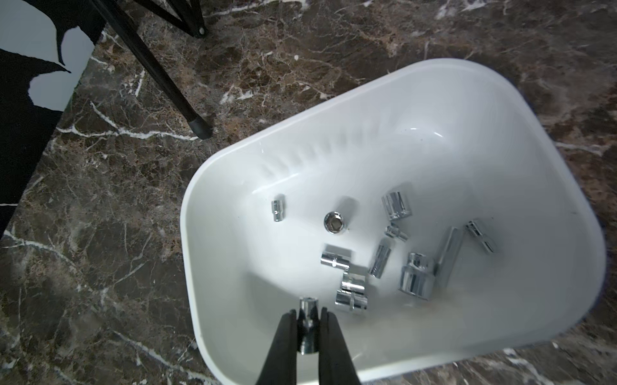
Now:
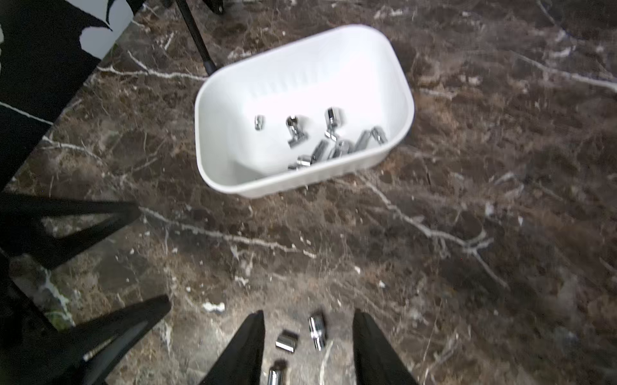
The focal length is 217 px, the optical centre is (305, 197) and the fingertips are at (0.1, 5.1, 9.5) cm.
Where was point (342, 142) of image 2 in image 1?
[418, 259]
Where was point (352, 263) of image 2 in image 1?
out of view
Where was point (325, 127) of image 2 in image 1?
[386, 221]
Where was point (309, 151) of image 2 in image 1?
[363, 259]
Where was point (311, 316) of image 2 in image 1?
out of view
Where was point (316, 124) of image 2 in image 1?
[370, 210]
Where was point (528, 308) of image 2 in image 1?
out of view
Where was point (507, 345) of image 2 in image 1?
out of view
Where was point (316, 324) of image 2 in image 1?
out of view
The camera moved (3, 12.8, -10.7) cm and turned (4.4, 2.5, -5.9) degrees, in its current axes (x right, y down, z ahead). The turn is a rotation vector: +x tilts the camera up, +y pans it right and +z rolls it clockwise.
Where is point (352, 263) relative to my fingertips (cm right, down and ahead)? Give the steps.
Match in image 1: out of view, so can't triangulate
Estimated depth ≈ 25.3 cm
Right of the camera ≈ 5.5 cm
Down from the camera ≈ 7.3 cm
From the fingertips = (right, down, depth) - fingertips = (5.5, 7.3, 25.3) - (0.1, 5.1, 9.5) = (5.4, 2.2, 15.8) cm
Would the fingertips close on that exact spot? no
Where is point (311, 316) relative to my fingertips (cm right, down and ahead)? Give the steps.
Match in image 1: out of view, so can't triangulate
Estimated depth ≈ 24.6 cm
Right of the camera ≈ 0.7 cm
Down from the camera ≈ 12.6 cm
From the fingertips = (right, down, depth) - fingertips = (0.7, 12.6, 24.6) - (0.1, 5.1, 9.5) = (0.6, 7.5, 15.1) cm
Would the fingertips close on that exact spot? no
